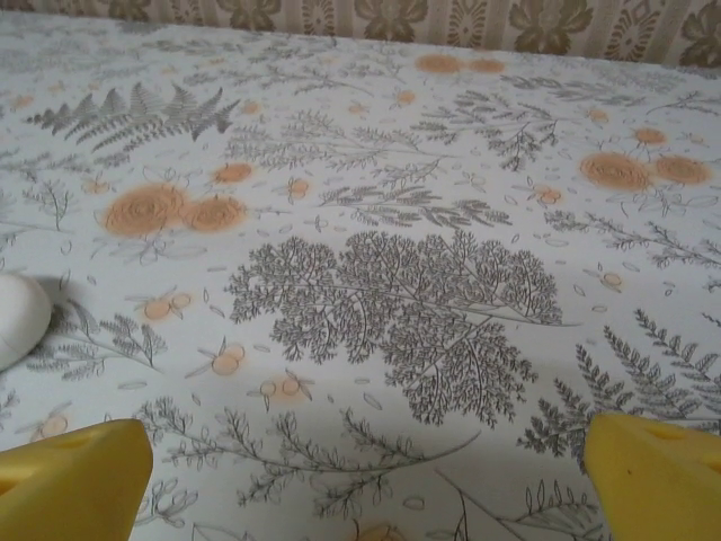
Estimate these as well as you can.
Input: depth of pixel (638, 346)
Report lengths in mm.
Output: 187 mm.
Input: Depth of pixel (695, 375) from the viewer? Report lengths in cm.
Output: Close to 17.7 cm.
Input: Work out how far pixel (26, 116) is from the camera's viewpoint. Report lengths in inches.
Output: About 12.9 in from the camera.
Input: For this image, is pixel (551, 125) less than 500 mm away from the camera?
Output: Yes
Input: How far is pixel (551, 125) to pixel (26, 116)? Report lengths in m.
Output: 0.387 m
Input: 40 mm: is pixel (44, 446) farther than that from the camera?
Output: Yes
